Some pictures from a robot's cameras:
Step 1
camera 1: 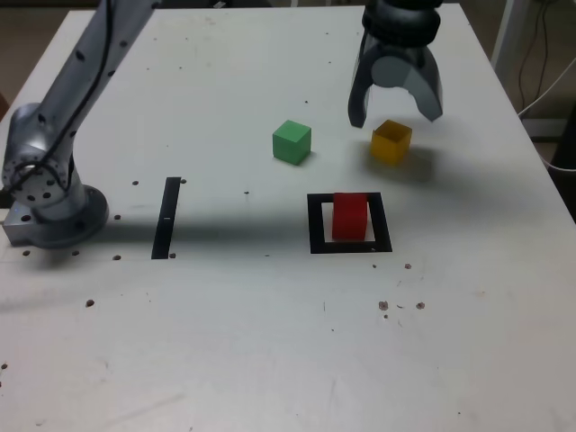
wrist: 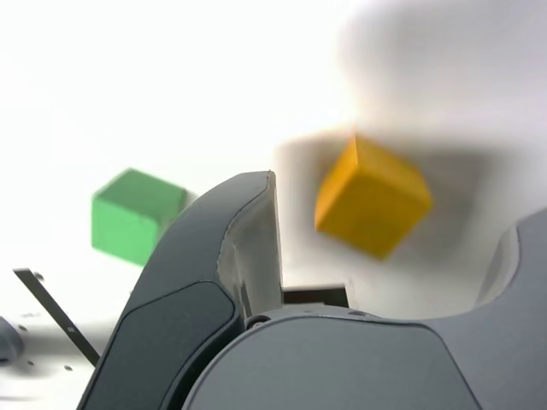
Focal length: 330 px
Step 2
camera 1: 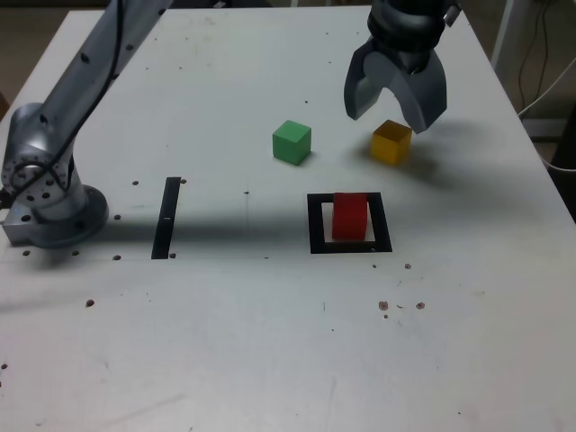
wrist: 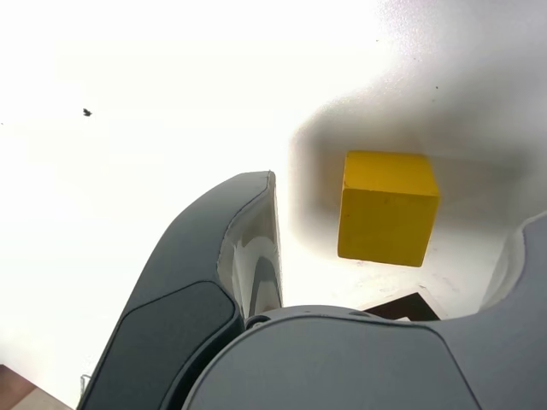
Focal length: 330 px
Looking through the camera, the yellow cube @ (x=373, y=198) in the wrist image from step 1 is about 152 millimeters away.
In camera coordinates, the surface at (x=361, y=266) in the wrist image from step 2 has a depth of 219 millimeters.
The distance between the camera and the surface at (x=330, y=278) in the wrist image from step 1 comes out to 236 millimeters.
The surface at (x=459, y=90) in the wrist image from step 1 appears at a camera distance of 158 millimeters.
